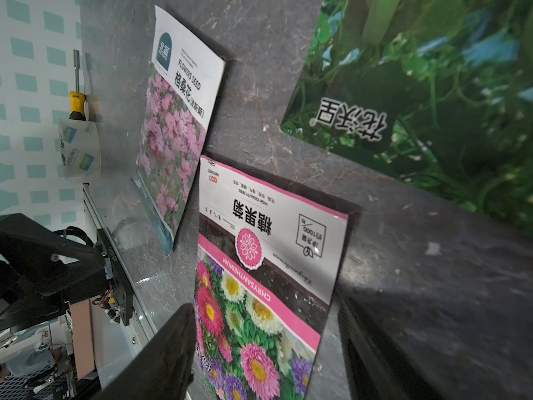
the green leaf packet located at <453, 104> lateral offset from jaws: 2.2 in to the right
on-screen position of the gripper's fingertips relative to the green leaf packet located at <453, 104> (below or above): below
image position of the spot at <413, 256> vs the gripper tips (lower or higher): higher
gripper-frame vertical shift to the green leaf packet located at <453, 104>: 3.2 in up
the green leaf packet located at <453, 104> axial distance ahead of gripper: 0.3 in
